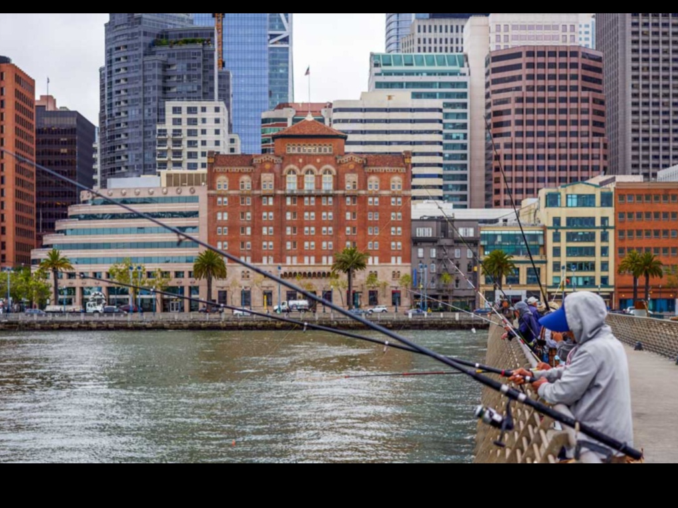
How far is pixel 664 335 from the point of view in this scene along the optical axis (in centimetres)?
2743

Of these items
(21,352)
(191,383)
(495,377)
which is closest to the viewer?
(495,377)

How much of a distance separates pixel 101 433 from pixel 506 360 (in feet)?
35.6

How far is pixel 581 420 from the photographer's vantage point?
6619 mm

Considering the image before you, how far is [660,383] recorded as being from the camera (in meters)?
18.9

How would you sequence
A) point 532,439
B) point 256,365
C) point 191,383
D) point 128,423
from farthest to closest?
point 256,365 > point 191,383 > point 128,423 > point 532,439

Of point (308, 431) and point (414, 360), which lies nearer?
point (308, 431)

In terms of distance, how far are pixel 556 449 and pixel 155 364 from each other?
41.1 meters

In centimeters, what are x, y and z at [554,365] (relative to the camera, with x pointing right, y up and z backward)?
(378, -196, -1741)

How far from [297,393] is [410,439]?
10062 mm

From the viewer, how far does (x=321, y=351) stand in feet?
178

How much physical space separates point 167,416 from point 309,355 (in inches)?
886

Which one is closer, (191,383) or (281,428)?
(281,428)

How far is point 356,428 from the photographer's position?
81.9ft

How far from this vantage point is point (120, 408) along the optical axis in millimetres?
30262

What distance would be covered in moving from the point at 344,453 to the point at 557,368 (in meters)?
14.3

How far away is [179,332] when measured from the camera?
79.7 metres

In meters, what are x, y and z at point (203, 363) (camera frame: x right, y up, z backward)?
(-6.45, -5.21, -47.11)

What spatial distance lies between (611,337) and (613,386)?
1.08 ft

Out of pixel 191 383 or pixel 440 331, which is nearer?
pixel 191 383

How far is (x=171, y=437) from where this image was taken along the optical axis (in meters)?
24.1

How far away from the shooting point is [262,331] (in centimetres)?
7978

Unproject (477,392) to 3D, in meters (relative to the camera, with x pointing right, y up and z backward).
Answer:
(4.52, -4.53, -32.43)
